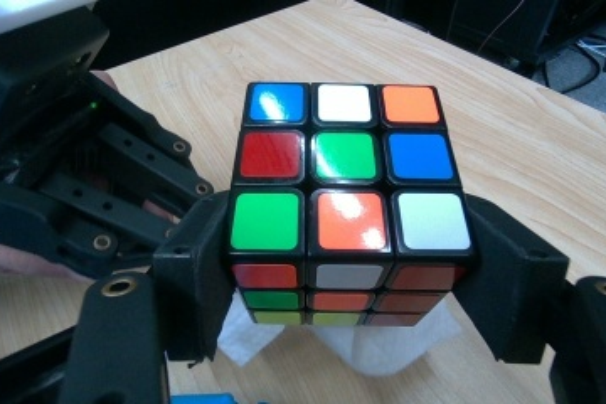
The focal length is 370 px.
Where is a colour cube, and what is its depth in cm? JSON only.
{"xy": [352, 244], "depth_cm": 7.1}
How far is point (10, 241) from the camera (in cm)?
11.8
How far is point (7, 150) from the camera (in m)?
0.112
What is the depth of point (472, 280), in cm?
7.6
